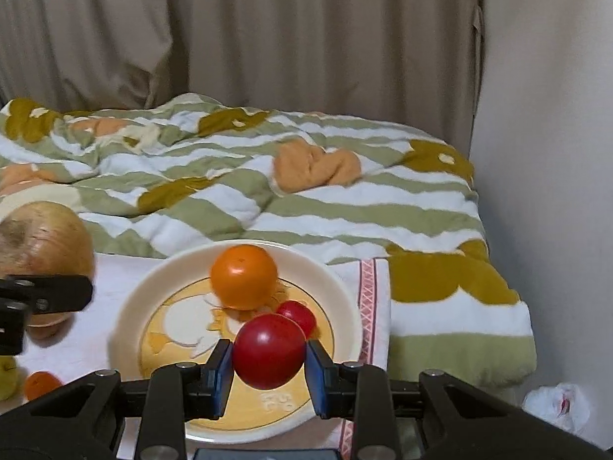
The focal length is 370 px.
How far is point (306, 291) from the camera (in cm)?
33.4
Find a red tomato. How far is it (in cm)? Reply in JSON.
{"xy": [271, 344], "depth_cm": 13.2}
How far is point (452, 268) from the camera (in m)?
0.471
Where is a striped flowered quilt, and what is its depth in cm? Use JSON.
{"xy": [138, 169], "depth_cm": 91.1}
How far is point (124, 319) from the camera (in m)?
0.291
